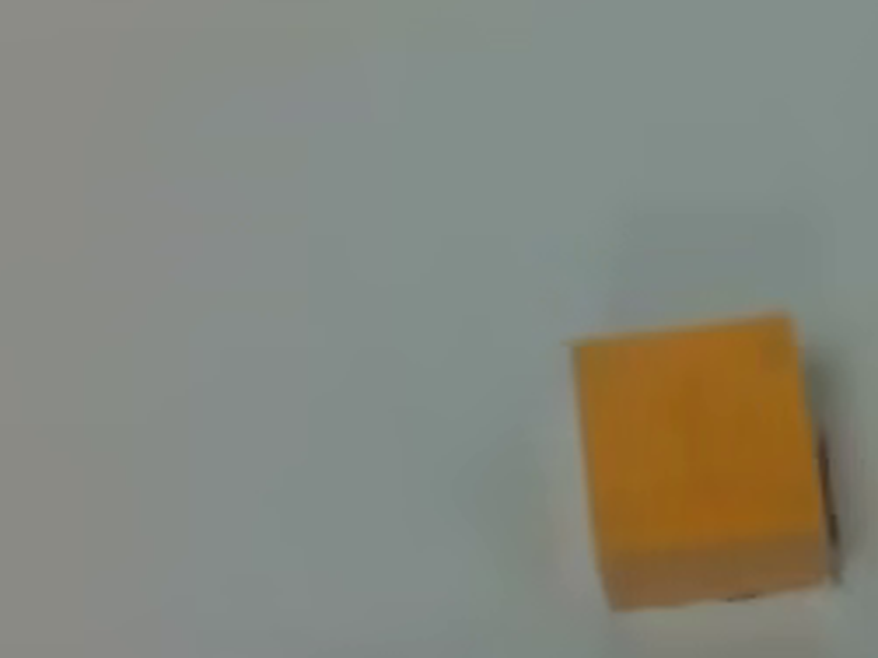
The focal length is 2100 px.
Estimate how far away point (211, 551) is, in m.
0.40
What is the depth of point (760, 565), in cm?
37.4
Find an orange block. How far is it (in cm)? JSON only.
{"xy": [704, 481], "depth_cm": 36.1}
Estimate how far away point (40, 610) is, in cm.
39.5
